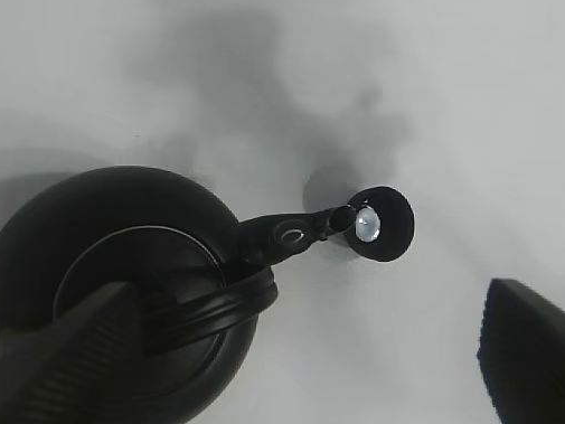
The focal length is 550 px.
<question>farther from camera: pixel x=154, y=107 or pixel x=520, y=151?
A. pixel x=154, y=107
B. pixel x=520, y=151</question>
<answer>B</answer>
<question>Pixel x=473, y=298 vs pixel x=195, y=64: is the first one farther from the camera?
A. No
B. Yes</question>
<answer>B</answer>
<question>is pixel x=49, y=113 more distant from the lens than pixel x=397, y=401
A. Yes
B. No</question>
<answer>B</answer>
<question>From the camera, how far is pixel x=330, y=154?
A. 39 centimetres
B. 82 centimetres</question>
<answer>A</answer>
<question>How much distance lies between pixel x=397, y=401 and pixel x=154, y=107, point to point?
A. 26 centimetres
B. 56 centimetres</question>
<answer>A</answer>
